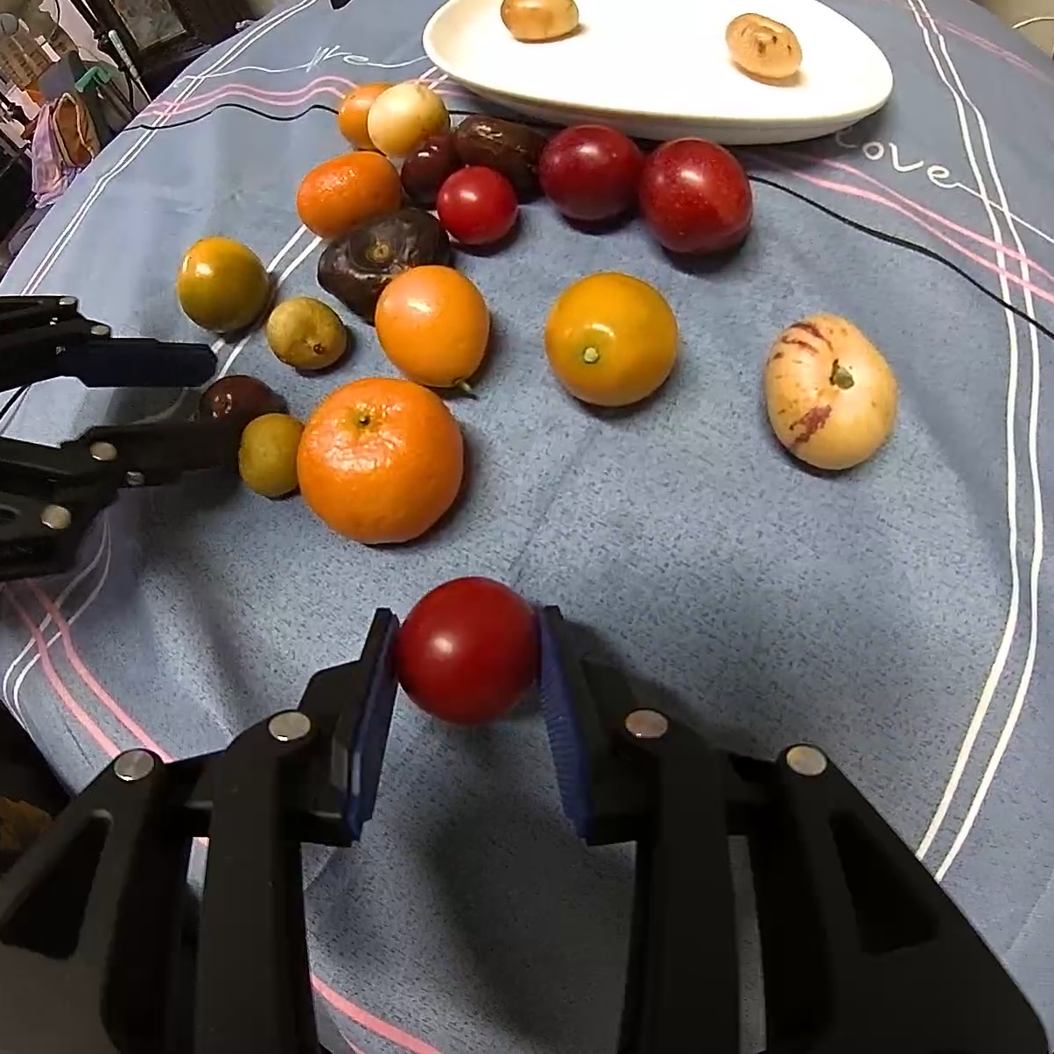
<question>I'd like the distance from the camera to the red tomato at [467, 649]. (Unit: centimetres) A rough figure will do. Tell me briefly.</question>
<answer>The camera sees the red tomato at [467, 649] at a depth of 10 cm.</answer>
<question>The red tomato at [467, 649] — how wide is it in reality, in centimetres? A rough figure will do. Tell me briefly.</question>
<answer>The red tomato at [467, 649] measures 3 cm across.</answer>
